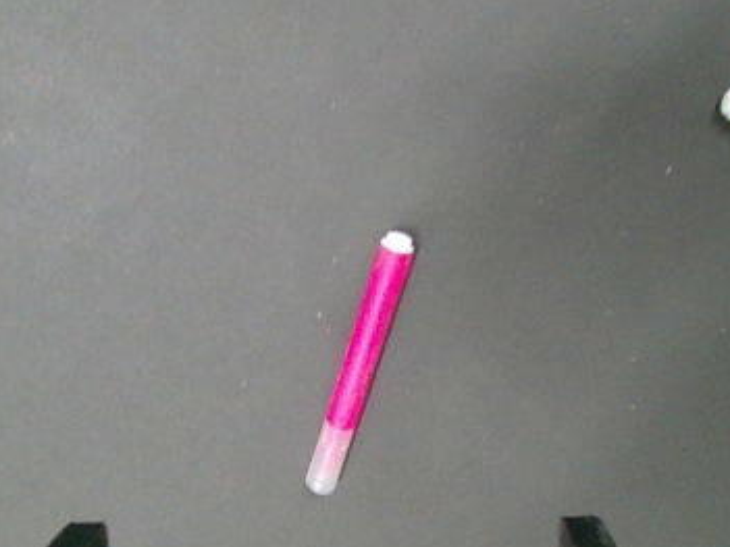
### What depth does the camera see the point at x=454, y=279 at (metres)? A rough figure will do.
It's about 0.38 m away.

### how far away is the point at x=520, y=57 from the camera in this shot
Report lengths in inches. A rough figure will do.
Looks like 14 in.

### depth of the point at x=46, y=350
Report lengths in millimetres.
It's 378 mm away.

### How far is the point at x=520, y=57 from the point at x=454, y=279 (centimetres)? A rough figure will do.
Just about 10 cm.

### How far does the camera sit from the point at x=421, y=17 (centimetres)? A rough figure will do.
Roughly 35 cm.

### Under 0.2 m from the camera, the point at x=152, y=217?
no

